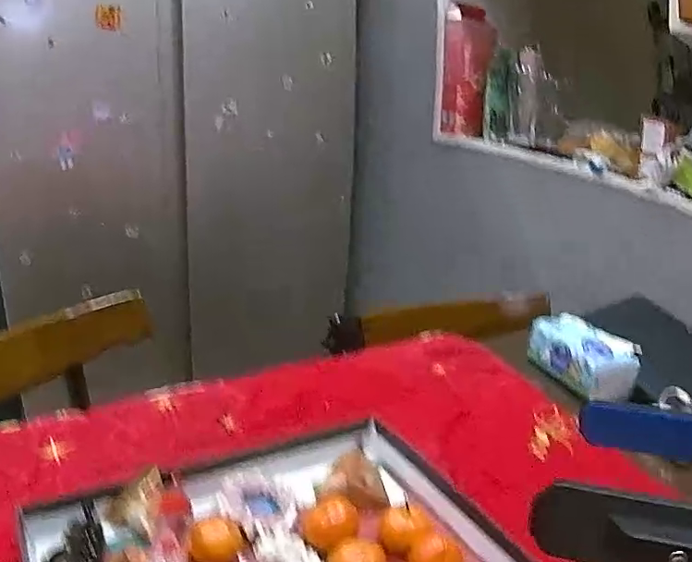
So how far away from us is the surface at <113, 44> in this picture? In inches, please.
It's 42.1in away.
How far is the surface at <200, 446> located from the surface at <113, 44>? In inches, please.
Roughly 37.5in.
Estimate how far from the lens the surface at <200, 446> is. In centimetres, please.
48.5cm or so.
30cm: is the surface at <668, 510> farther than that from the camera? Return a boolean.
False
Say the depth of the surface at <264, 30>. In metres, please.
I'd estimate 1.250m.
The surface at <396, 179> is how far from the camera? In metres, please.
Looks like 1.449m.
